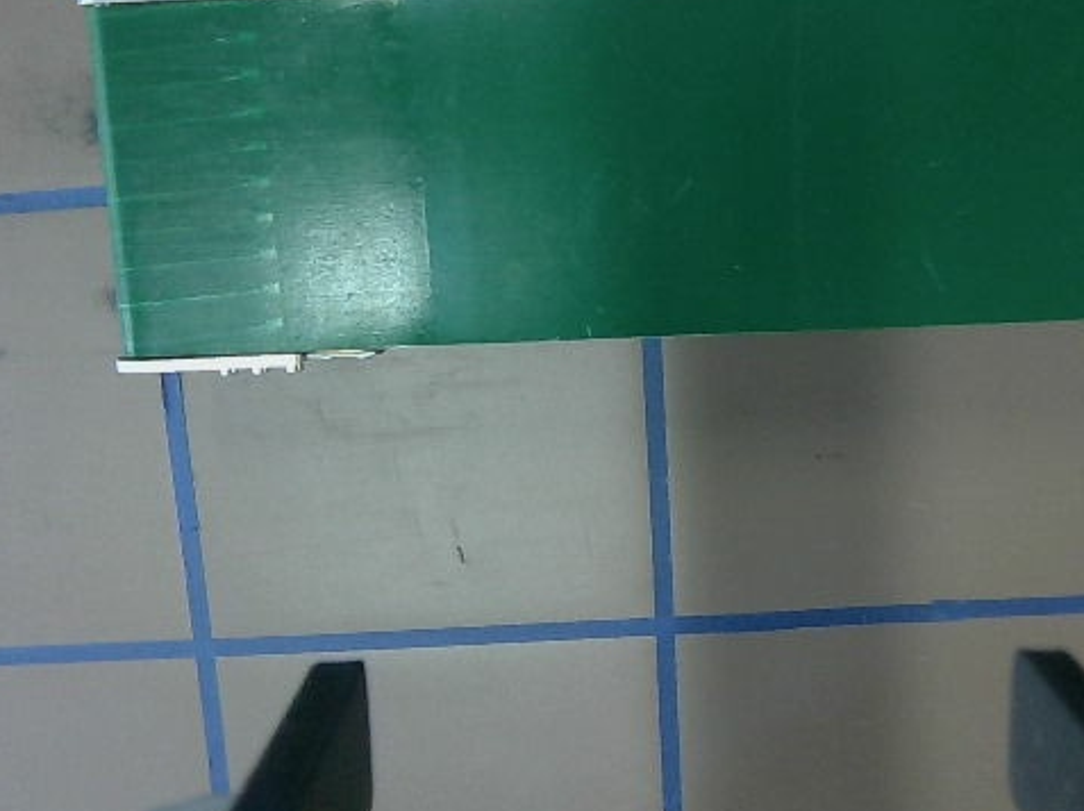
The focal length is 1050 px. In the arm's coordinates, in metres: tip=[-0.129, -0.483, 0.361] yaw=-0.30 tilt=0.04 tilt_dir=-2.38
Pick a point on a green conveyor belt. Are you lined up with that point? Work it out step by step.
Green conveyor belt: at (1064, 139)
Where the gripper would land: (641, 343)
Gap right in the picture ≈ 0.176 m
Gap up in the picture ≈ 0.084 m
Picture right, in the arm's axes = (cos(yaw), sin(yaw)) = (cos(-0.30), sin(-0.30)) = (0.955, -0.296)
Picture up, in the arm's axes = (-sin(yaw), cos(yaw)) = (0.296, 0.955)
Move = gap right * picture right + gap up * picture up = 0.176 * (0.955, -0.296) + 0.084 * (0.296, 0.955) = (0.193, 0.028) m
New position = tip + move = (-0.129, -0.483) + (0.193, 0.028) = (0.064, -0.455) m
Length of the move = sqrt(0.193^2 + 0.028^2) = 0.195 m
Lined up (within 0.02 m)? 0.195 >= 0.02, so no
